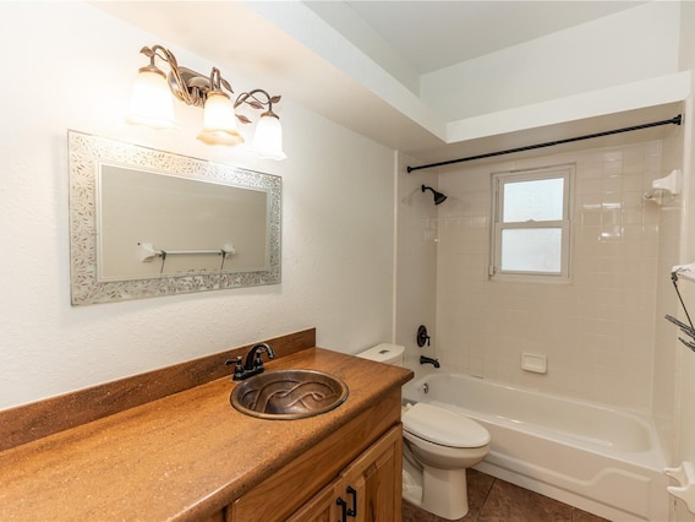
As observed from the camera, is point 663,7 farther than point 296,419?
Yes

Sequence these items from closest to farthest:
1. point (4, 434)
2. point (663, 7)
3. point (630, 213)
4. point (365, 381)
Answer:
point (4, 434) < point (365, 381) < point (663, 7) < point (630, 213)

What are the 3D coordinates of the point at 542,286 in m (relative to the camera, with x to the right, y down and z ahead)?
(1.46, 0.19, 2.54)

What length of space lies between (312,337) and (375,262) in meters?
0.71

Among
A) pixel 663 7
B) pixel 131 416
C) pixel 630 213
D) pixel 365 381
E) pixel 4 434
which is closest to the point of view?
pixel 4 434

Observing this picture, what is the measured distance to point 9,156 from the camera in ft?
2.77

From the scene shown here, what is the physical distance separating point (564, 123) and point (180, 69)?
6.24 feet

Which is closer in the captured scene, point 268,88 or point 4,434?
point 4,434

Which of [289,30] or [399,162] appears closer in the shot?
[289,30]

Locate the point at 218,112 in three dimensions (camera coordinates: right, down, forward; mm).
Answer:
(-414, -476, 1068)

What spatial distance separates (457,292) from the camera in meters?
2.89

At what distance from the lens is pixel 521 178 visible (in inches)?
104

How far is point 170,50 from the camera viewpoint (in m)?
1.16

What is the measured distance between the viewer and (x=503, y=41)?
2204 millimetres

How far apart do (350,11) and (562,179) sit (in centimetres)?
185

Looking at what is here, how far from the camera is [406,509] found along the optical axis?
1899 millimetres

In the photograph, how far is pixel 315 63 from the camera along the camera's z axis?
4.18 ft

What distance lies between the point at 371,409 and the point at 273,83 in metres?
1.38

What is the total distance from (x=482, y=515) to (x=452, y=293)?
5.09ft

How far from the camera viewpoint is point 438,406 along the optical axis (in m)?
2.30

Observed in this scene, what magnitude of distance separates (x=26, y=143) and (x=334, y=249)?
1.30 meters

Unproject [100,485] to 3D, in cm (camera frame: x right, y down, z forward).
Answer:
(-52, 47, 70)

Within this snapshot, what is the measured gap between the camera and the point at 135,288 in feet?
3.56
